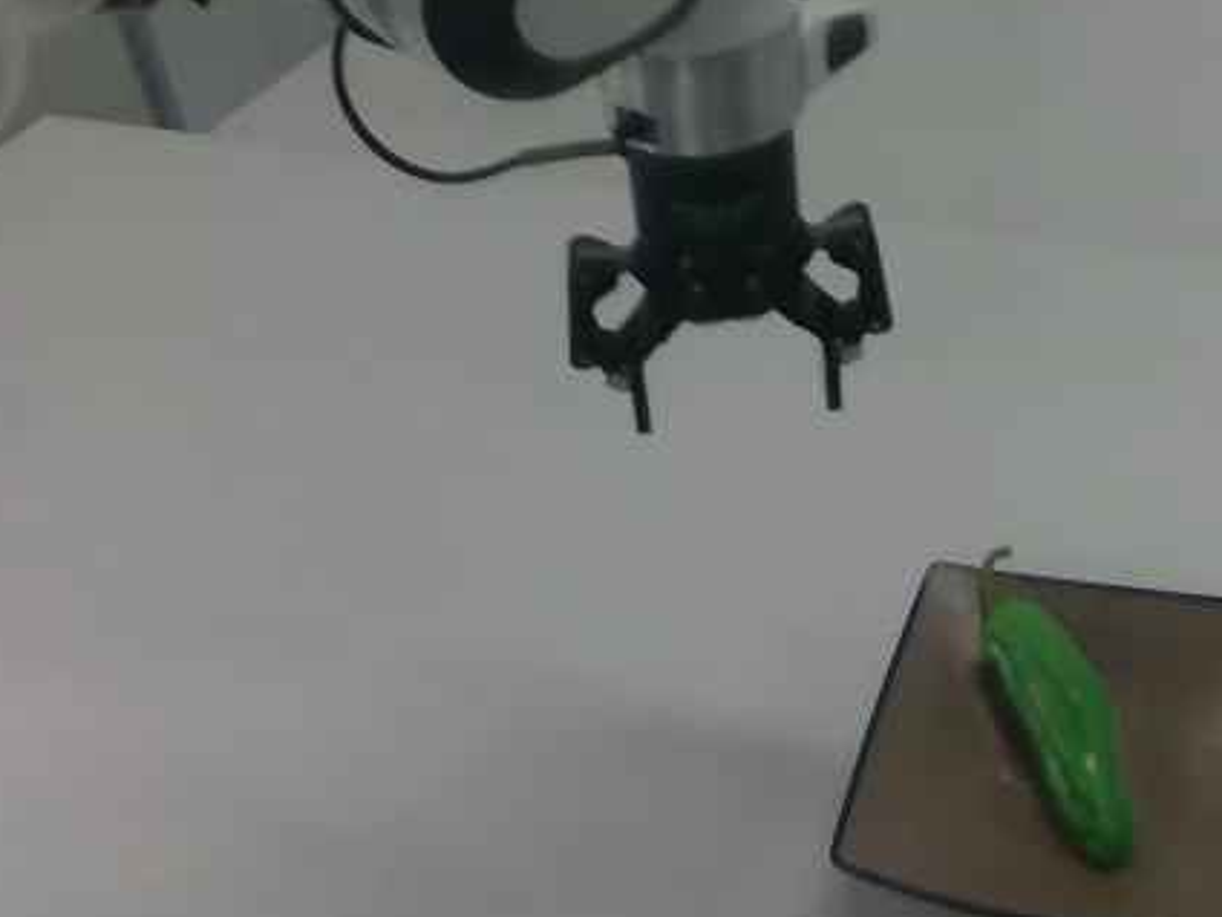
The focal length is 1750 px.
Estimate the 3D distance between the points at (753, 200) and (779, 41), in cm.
7.4
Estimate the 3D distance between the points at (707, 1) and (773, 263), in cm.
15.2
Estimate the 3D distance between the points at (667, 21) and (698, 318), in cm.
18.7
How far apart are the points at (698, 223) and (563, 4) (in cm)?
15.4
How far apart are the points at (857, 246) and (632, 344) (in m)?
0.114
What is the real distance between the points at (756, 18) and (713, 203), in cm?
8.7
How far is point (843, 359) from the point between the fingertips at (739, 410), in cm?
6.0
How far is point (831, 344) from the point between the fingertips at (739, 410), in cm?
6.4
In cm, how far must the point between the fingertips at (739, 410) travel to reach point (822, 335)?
6.5
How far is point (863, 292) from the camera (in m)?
0.807
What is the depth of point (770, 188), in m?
0.750
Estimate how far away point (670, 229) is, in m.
0.755
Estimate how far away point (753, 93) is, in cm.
71.1
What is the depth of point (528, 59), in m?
0.624
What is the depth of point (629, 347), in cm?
81.2
